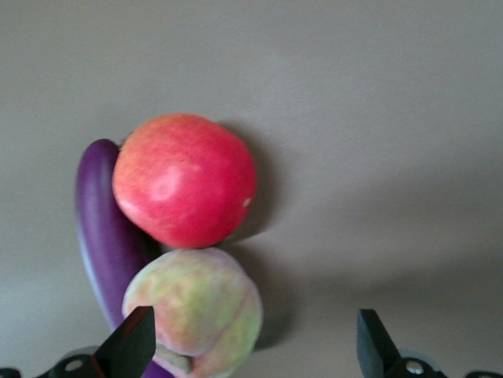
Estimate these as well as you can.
- Looking at this photo's reflection in a mirror, which side of the picture is the eggplant near column 114, row 246 on, right or left?
a: right
b: left
- a
- From the camera's angle, does the eggplant near column 114, row 246 head right if it's pushed at the peach near column 205, row 300?
a: no
b: yes
- b
